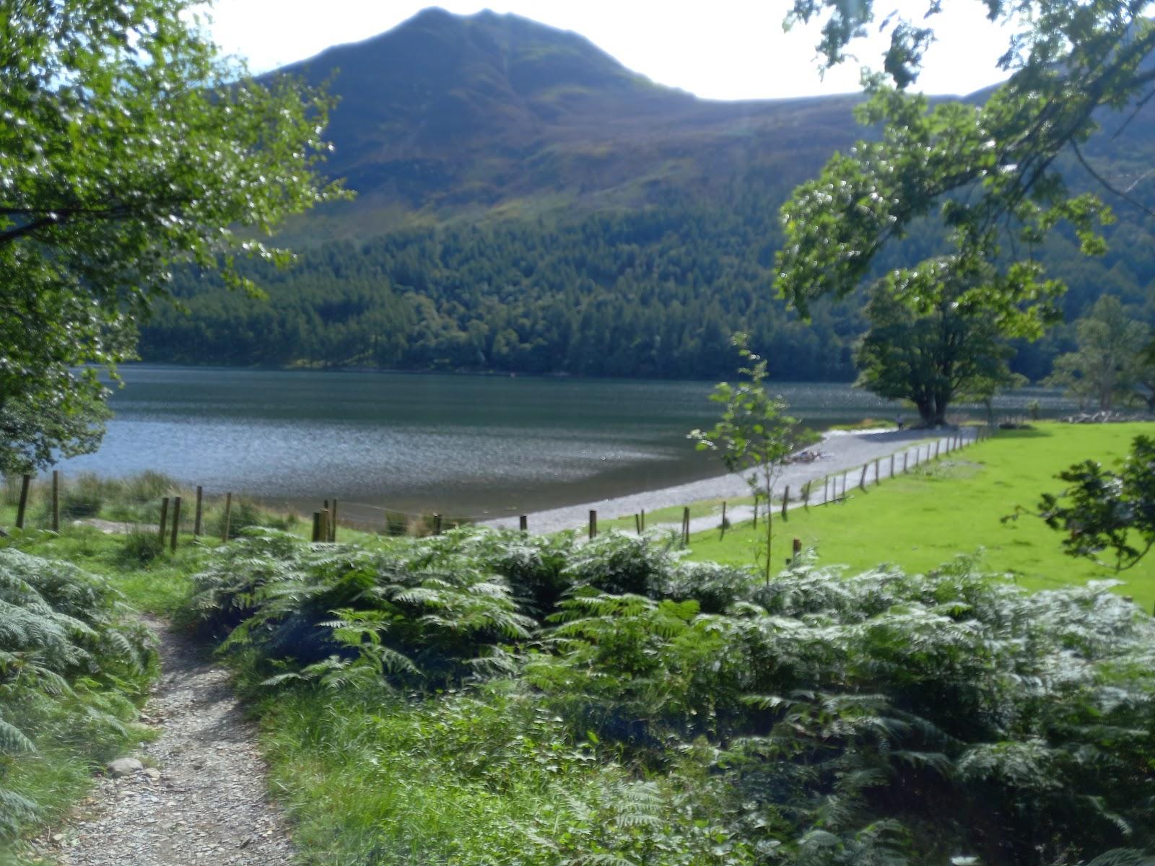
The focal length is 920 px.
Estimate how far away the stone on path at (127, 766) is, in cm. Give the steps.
Edge pixels: (107, 770), (141, 763)
True size ≈ 23.9 cm
Size in pixels = √((141 − 107)² + (770 − 763)²) = 35 px
Depth = focal length × true size ÷ size in pixels = 920 × 23.9 ÷ 35 = 628.2 cm
